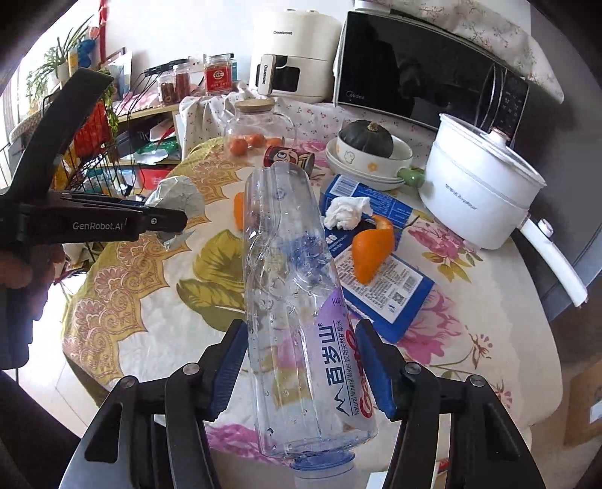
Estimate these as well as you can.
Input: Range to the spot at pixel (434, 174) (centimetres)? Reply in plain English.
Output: The spot at pixel (434, 174) appears at a camera distance of 33.2 centimetres.
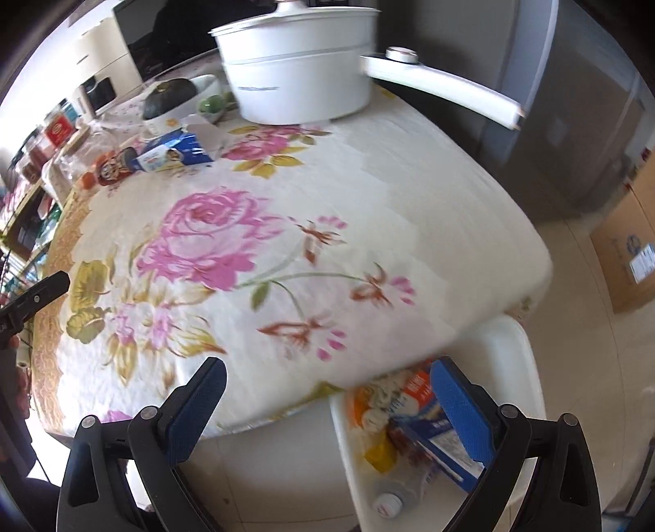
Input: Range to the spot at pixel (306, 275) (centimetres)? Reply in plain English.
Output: The spot at pixel (306, 275) appears at a camera distance of 20.6 centimetres.
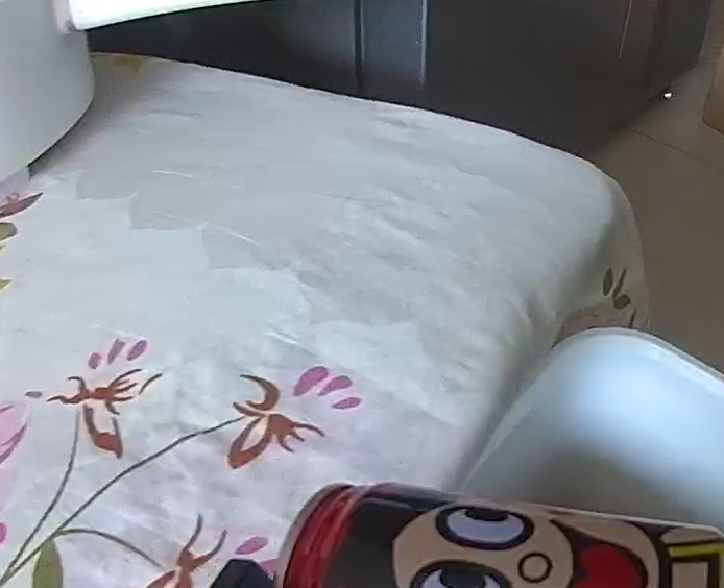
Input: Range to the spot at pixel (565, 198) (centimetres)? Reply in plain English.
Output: The spot at pixel (565, 198) appears at a camera distance of 29.1 centimetres.
